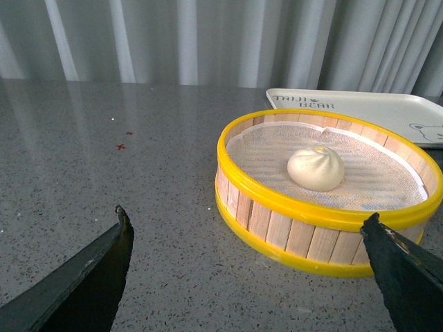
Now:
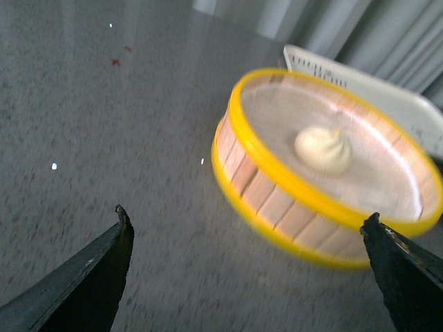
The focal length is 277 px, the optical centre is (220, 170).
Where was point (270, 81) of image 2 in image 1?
[253, 124]
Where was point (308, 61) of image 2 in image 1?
[291, 97]
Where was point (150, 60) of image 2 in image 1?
[150, 137]
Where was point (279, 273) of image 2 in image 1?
[302, 293]
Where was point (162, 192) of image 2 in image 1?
[177, 245]
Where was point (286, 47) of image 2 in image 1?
[267, 91]
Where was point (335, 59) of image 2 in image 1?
[317, 87]
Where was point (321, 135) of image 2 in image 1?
[307, 155]
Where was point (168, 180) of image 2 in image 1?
[181, 233]
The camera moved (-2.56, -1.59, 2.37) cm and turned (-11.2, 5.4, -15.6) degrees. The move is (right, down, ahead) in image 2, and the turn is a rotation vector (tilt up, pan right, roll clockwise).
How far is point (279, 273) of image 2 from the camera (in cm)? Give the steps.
In image 1: (302, 293)
Lens distortion: small
Without the rotation = (302, 293) rotated by (11.2, -5.4, 15.6) degrees = (244, 244)
Shift in x = 244 - 279 = -35 px
Pixels from centre = 244 - 220 = 24 px
Depth = (focal length · move right - pixels from centre · move ahead) / shift = (277 · (-2.56) - 24 · 2.37) / (-35) = (-709.12 - 56.88) / (-35) = -766 / (-35) = 21.9 cm
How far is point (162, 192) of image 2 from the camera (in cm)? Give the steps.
In image 1: (177, 245)
Lens distortion: small
Without the rotation = (177, 245) rotated by (11.2, -5.4, 15.6) degrees = (140, 173)
Shift in x = 140 - 162 = -22 px
Pixels from centre = 140 - 220 = -80 px
Depth = (focal length · move right - pixels from centre · move ahead) / shift = (277 · (-2.56) - (-80) · 2.37) / (-22) = (-709.12 - (-189.6)) / (-22) = -519.52 / (-22) = 23.6 cm
